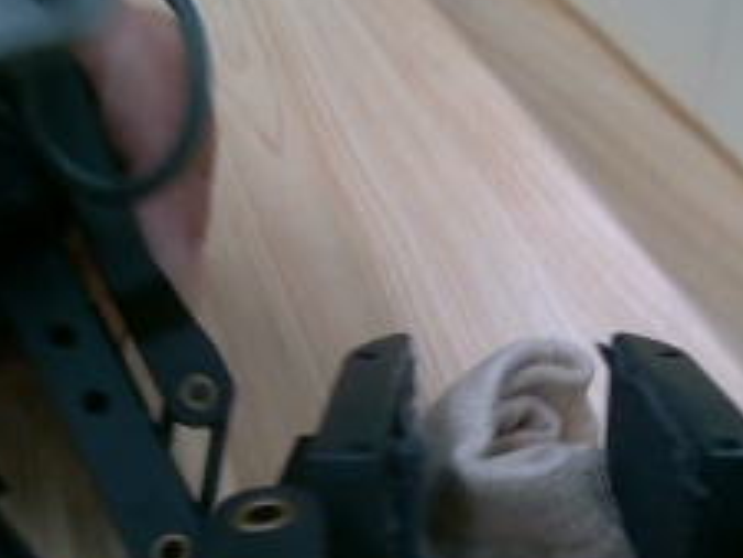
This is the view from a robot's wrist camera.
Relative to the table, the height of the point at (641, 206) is 0.0 cm.
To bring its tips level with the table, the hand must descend 5.0 cm.
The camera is 14.7 cm above the table.
